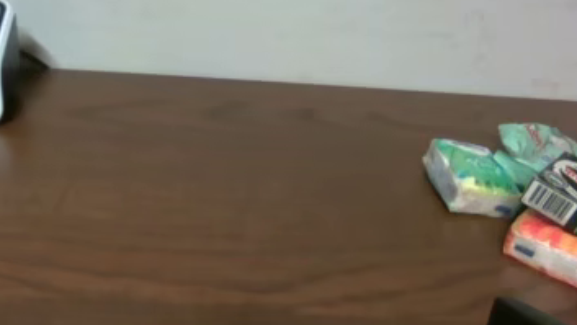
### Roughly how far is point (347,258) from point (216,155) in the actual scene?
Estimated: 6.2 inches.

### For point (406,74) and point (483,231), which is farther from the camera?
Point (406,74) is further away.

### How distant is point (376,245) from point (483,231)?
That's roughly 3.5 inches.

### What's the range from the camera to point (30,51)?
It's 22.5 inches away.

